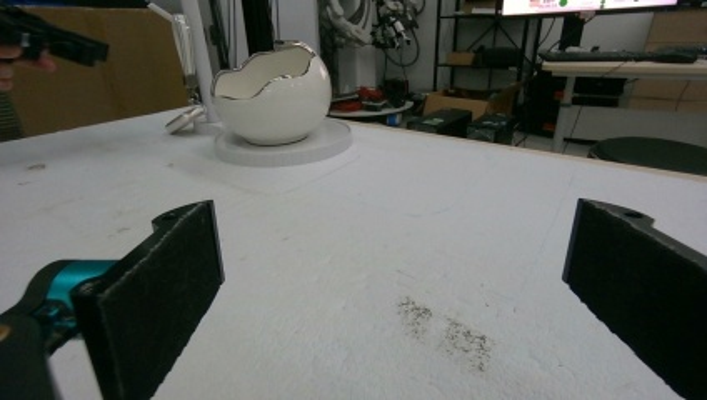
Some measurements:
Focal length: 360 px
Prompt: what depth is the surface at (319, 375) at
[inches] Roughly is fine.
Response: Depth: 6 inches.

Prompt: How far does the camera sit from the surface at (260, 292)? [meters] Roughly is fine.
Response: 0.20 meters from the camera.

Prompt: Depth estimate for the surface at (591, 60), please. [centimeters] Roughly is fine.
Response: Roughly 123 centimeters.

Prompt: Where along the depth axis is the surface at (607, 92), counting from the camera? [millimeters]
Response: Maybe 1997 millimeters.

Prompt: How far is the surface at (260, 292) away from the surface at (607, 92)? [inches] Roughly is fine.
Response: Just about 95 inches.

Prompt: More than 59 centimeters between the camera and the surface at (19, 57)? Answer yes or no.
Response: No.

